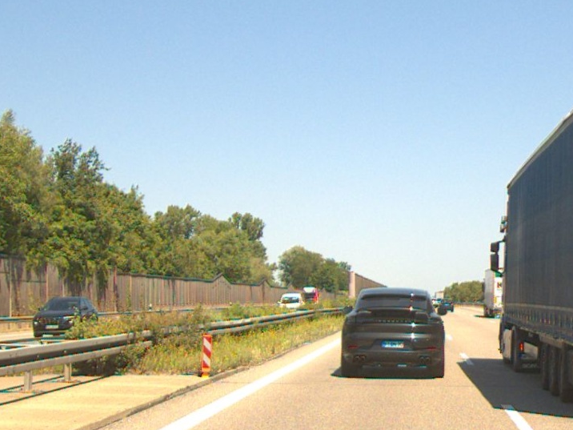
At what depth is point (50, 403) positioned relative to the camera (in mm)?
16261

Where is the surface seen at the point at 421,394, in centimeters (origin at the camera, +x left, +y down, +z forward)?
(-207, 263, 1979)

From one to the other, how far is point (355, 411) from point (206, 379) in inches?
233

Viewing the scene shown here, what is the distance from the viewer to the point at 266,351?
3144cm

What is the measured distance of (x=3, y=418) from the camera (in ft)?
47.1

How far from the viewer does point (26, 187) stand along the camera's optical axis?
82055 mm

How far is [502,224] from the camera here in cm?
2988

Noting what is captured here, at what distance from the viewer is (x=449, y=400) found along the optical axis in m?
18.4

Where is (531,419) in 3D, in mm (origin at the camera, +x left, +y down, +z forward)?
(-2992, 2386, 15525)

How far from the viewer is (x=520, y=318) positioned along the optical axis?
2610 centimetres

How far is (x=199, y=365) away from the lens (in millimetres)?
22767

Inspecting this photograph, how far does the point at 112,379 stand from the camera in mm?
20774

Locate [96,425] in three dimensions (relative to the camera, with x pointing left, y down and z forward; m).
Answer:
(2.05, 2.19, 14.24)
